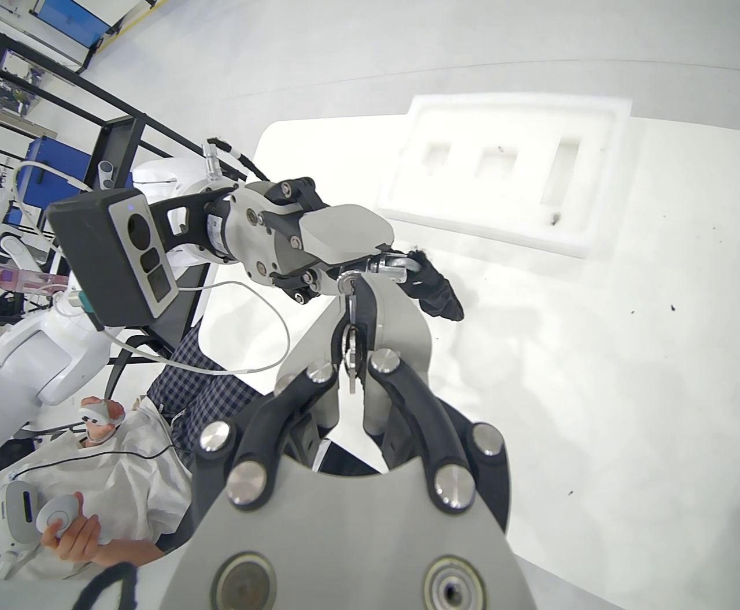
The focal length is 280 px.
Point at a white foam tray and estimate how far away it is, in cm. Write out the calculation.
Position in the image: (517, 168)
Endpoints: (405, 138), (608, 179)
Size in pixels = sqrt((608 - 405)^2 + (179 - 138)^2) = 207 px
Real size ≈ 29.5 cm
Distance = focal length * real size / size in pixels = 280 * 29.5 / 207 = 39.9 cm
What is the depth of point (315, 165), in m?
0.584
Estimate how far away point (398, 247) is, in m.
0.475
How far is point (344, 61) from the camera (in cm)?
138.6
